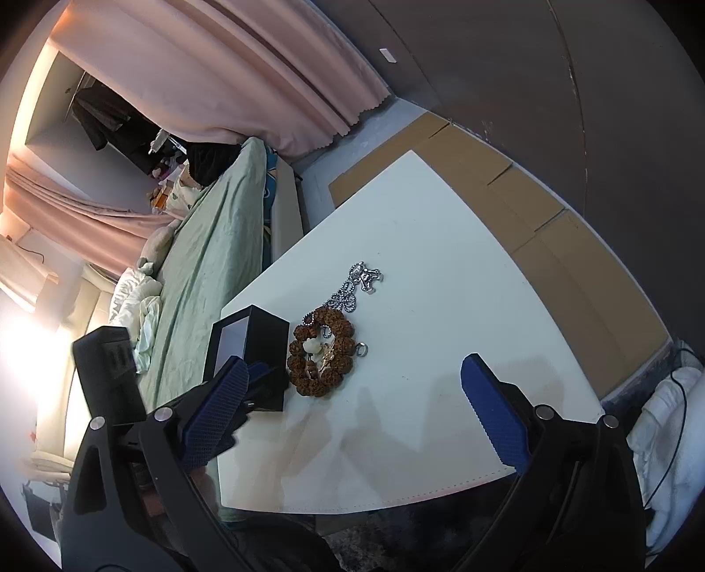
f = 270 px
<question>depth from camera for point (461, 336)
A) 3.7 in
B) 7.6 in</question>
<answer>B) 7.6 in</answer>
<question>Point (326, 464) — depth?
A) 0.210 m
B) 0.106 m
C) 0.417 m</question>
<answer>A) 0.210 m</answer>
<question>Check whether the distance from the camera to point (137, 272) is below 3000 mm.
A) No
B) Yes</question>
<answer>B) Yes</answer>
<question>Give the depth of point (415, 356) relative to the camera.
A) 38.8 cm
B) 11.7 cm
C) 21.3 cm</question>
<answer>C) 21.3 cm</answer>
